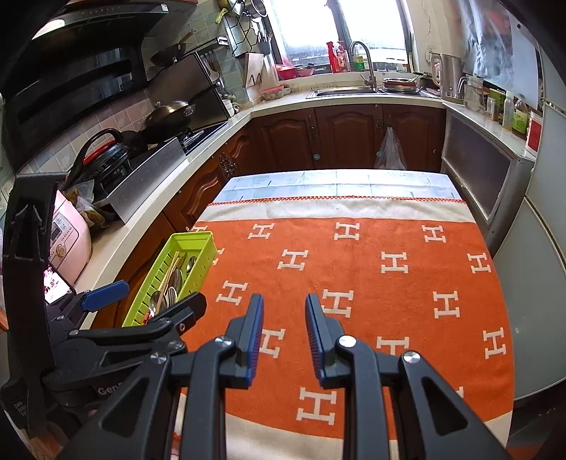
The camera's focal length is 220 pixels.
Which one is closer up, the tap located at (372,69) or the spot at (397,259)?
spot at (397,259)
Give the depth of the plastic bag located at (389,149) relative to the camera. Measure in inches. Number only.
39.2
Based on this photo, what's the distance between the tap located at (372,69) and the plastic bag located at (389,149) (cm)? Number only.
66.0
